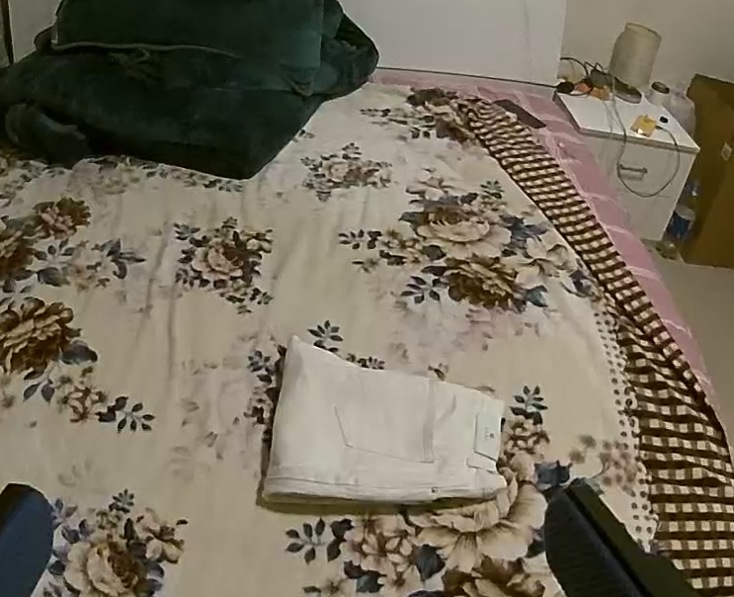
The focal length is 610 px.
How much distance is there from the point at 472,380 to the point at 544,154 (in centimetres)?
81.6

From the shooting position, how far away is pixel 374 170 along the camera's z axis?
50.73 inches

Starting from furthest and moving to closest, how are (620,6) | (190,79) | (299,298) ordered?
(620,6)
(190,79)
(299,298)

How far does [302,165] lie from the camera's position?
1281 mm

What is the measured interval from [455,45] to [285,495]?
1583 millimetres

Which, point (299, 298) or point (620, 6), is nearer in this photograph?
point (299, 298)

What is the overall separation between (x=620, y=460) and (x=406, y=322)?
0.377 m

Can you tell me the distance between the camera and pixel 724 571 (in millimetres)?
626

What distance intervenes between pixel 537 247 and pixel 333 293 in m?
0.410

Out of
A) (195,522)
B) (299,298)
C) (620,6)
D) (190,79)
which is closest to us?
(195,522)

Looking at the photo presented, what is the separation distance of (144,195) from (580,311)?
2.784 feet

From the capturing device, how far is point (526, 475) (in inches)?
28.82

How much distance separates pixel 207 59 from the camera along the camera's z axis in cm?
136.7

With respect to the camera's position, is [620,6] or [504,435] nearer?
[504,435]

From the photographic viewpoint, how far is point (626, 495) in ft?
2.335

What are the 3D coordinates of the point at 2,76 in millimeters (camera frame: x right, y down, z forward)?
(-950, -606, 1335)

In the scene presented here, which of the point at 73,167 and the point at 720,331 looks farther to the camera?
the point at 720,331

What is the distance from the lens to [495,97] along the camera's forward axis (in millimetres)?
1741

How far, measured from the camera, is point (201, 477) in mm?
702

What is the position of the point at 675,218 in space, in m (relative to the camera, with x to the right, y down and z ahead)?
(1.189, -0.314, 2.130)

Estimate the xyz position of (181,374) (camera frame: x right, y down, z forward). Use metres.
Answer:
(-0.258, 0.105, 0.820)

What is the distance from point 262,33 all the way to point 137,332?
0.929 m

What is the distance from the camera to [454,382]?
84.1cm
